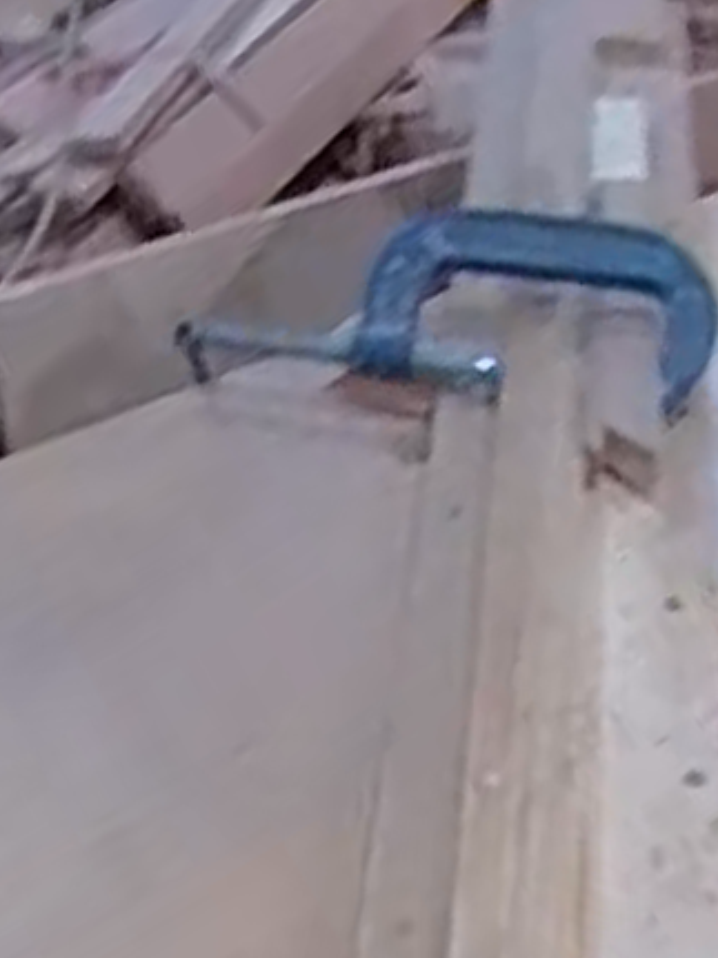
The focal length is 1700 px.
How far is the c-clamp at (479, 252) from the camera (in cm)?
87.4
